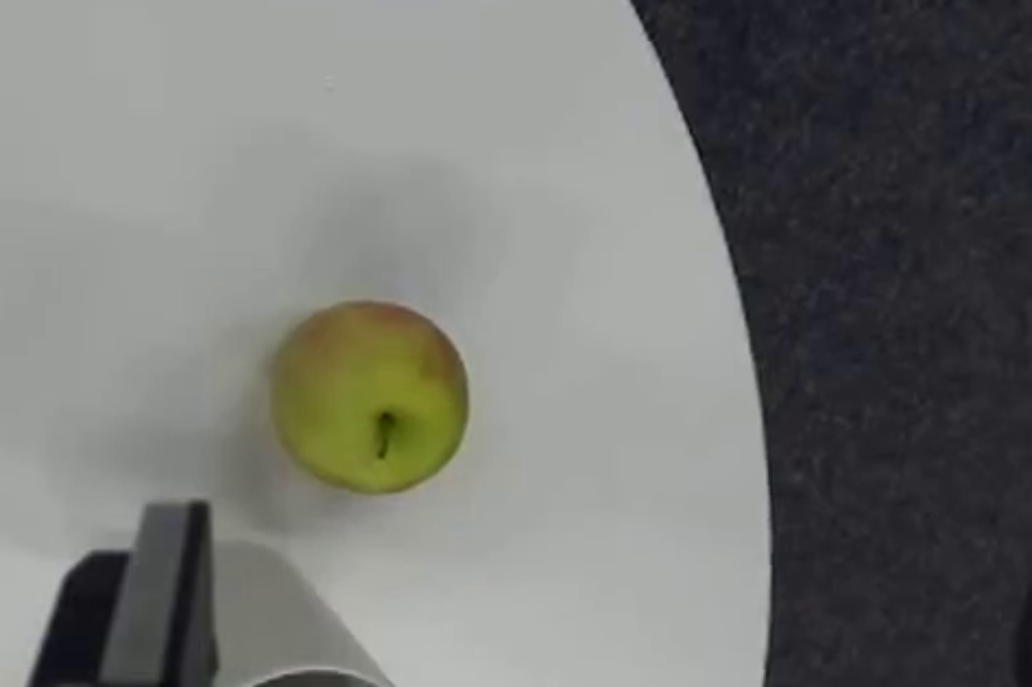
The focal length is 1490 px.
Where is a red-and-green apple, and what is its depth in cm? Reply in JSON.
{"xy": [372, 400], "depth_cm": 50.2}
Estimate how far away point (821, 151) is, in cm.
142.4
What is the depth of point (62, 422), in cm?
53.8
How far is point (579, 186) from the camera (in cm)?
55.9
